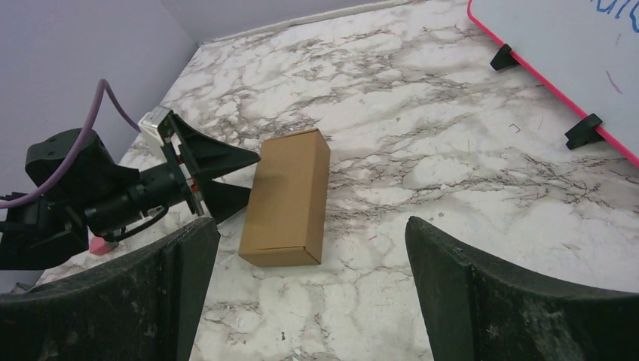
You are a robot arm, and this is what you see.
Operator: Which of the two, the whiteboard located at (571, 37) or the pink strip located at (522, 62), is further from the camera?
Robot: It's the pink strip.
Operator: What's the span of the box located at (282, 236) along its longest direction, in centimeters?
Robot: Looks like 18.5 cm.
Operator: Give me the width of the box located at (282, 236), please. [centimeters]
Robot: 10.2 cm
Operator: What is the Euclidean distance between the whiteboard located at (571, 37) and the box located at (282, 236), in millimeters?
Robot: I'd say 391 mm.
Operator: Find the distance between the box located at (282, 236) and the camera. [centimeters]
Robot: It's about 38.9 cm away.
